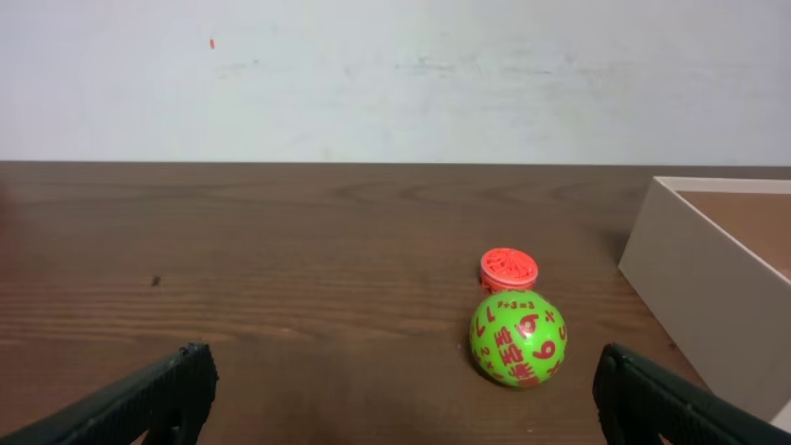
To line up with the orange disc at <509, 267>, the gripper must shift right.
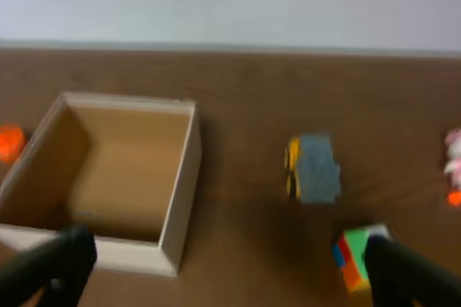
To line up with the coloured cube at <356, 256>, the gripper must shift right.
